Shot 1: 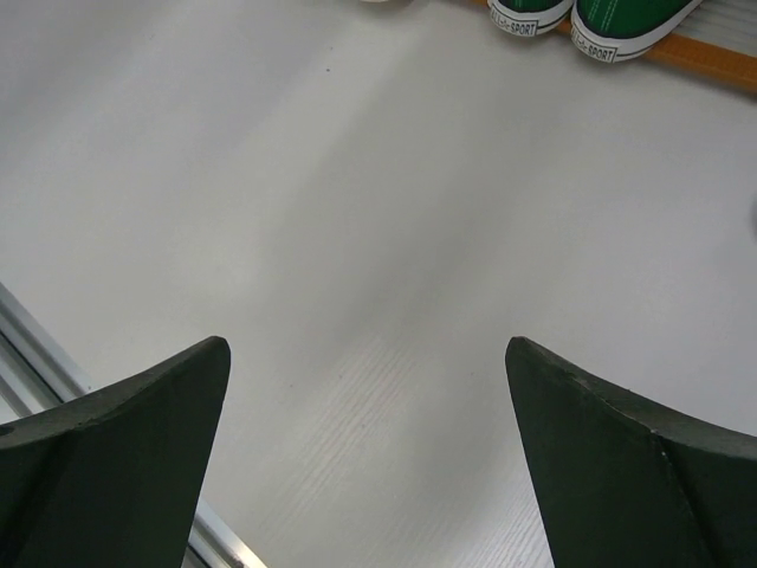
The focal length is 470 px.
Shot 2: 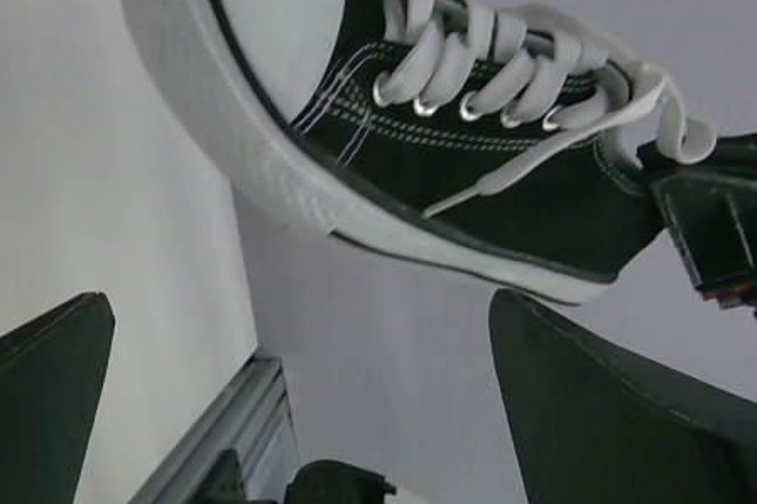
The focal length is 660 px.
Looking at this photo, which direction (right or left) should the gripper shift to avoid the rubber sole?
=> right
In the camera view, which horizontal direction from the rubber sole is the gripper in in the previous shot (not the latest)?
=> left
